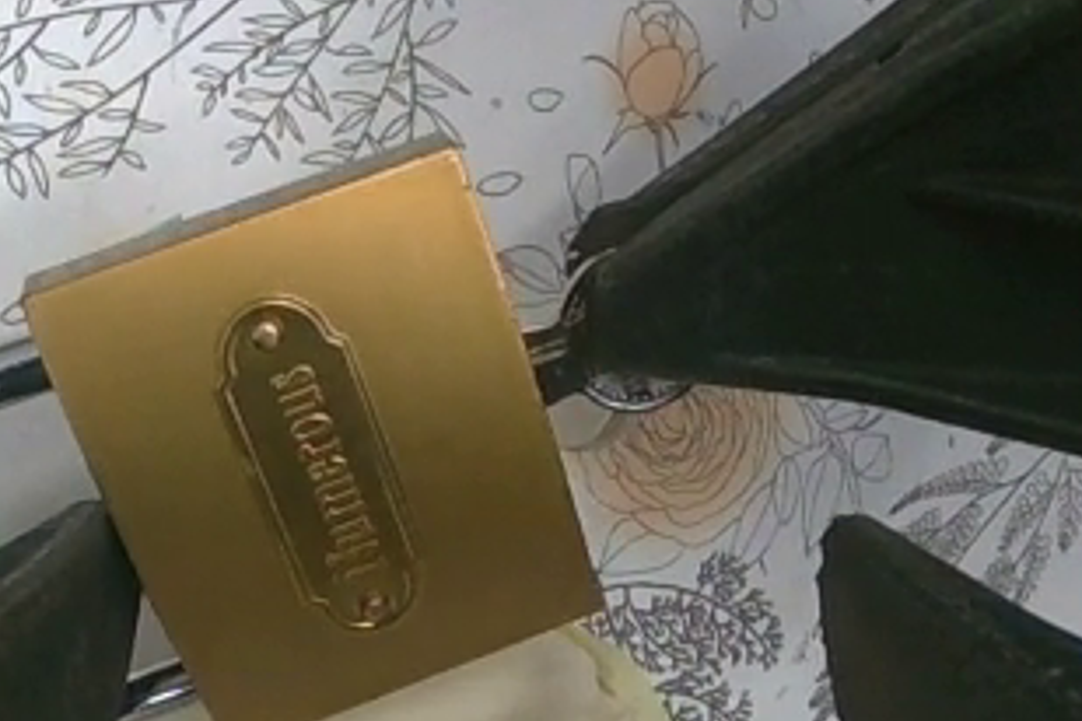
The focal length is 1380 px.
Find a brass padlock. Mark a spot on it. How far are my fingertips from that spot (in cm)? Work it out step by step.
Where the fingertips would meet: pixel (478, 543), depth ≈ 14.9 cm
Brass padlock: pixel (288, 372), depth ≈ 13.7 cm
Ahead = object depth − fingertip depth = 13.7 − 14.9 = -1.2 cm
Right of the fingertips ≈ -1.9 cm
Down from the fingertips ≈ -1.8 cm
Total distance = √(ahead² + right² + down²) = √((-1.2)² + (-1.9)² + (-1.8)²) = 2.9 cm
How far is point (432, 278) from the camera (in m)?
0.137
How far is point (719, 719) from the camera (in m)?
0.227
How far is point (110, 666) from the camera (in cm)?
14.0
